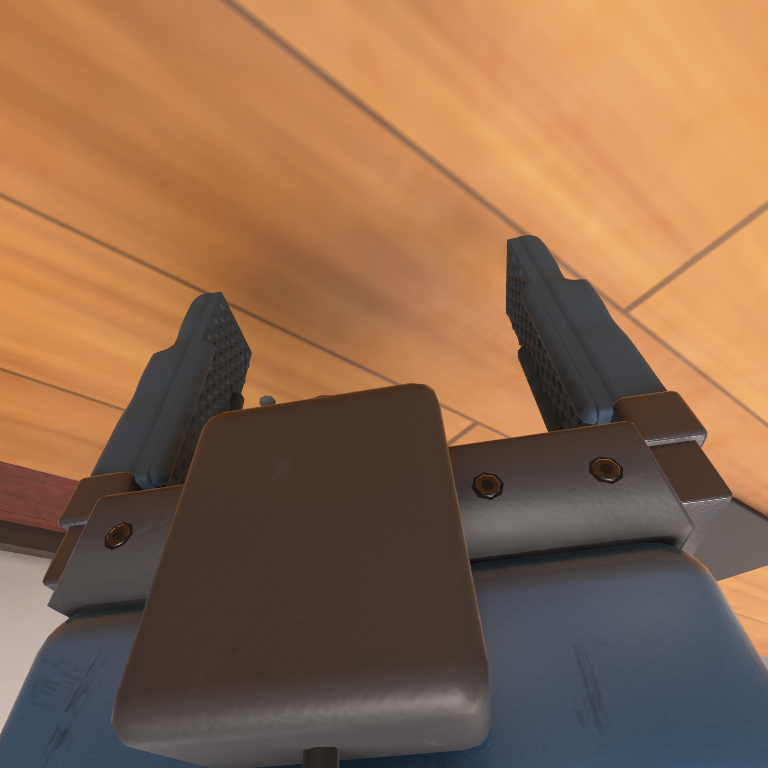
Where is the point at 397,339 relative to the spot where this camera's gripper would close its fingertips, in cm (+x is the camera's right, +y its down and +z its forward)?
(1.3, 0.5, 8.5)

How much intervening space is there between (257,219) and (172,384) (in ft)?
0.327

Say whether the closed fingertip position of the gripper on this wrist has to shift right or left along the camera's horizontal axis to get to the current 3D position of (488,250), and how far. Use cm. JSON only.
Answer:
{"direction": "right", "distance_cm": 5.3}

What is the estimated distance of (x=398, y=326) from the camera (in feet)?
0.767

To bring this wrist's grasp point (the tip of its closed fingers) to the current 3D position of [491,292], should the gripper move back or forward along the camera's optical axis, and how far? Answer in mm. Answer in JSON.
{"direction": "forward", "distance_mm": 65}

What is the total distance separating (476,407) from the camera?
28.4 cm

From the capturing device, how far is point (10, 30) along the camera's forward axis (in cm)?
14.1

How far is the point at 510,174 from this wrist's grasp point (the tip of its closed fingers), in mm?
82

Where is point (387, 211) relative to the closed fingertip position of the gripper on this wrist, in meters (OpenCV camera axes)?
(0.007, -0.044, 0.033)

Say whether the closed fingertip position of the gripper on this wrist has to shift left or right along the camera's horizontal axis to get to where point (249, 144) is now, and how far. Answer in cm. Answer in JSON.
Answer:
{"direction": "left", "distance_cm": 4.5}

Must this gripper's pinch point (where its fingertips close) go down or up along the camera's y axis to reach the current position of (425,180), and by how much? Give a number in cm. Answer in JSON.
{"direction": "up", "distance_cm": 5.3}

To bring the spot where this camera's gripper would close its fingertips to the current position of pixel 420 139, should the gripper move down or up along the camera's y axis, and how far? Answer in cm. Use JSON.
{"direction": "up", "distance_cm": 6.3}

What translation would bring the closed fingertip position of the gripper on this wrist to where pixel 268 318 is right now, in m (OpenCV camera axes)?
(-0.053, -0.004, 0.071)

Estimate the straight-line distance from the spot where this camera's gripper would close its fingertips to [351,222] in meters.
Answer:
0.055

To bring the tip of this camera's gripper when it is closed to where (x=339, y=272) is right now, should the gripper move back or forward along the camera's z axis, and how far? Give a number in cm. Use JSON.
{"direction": "forward", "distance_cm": 5.3}

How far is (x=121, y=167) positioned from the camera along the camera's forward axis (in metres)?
0.172

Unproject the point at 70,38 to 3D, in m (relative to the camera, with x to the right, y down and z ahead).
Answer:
(-0.101, -0.111, 0.143)

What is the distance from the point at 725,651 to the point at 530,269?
0.100 metres

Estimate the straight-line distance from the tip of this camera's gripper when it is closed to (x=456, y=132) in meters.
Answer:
0.074
